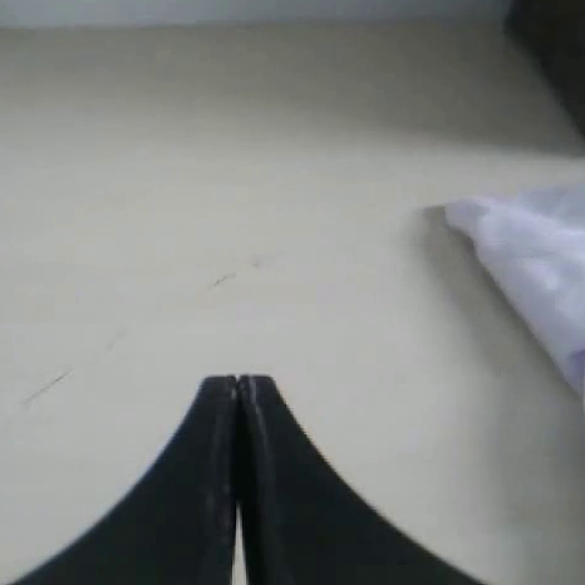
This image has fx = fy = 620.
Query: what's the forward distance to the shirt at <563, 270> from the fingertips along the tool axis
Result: Something like 0.206 m.
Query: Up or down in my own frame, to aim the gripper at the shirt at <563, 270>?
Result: It's down in the gripper's frame.
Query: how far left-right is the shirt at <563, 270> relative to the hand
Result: Estimate: 0.173 m to the right.
